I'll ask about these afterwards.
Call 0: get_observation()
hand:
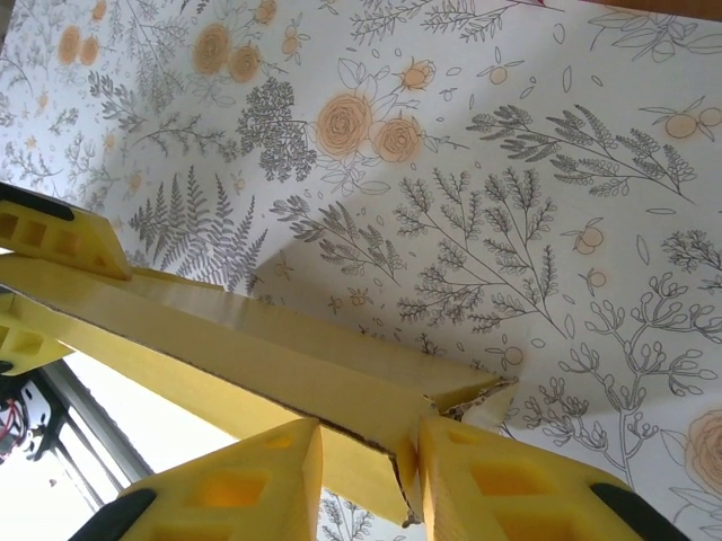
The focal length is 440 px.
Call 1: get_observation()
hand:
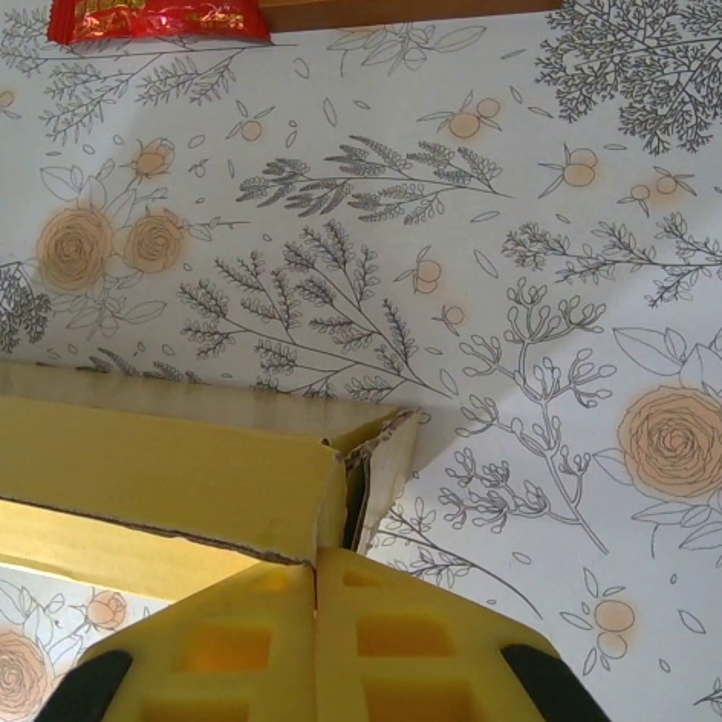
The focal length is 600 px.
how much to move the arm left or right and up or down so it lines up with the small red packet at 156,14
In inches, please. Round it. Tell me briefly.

About 3 inches to the left and 4 inches up.

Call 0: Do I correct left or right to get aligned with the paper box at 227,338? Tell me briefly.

Hmm, left.

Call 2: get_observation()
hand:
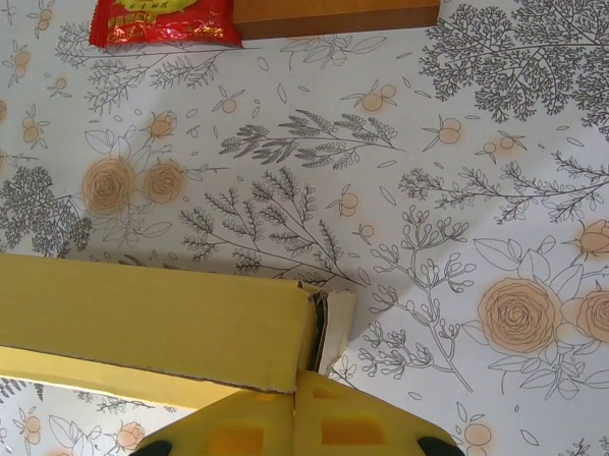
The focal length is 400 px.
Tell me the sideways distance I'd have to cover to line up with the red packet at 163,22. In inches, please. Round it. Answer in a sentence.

That's 3 inches to the left.

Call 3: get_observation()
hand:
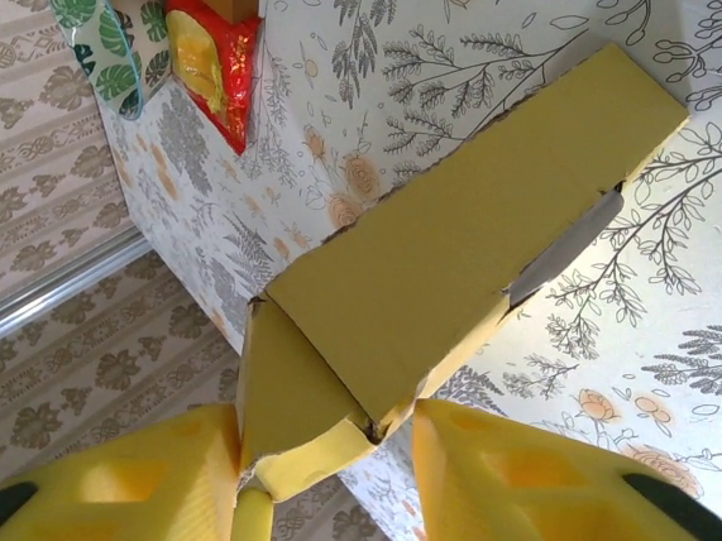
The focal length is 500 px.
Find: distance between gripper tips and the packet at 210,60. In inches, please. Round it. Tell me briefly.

My estimate: 10 inches.

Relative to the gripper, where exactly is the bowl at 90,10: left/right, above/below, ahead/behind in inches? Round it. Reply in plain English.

Should be 7 inches to the left, 3 inches up and 13 inches forward.

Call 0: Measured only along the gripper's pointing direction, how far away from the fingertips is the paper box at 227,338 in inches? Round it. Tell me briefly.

Approx. 2 inches.

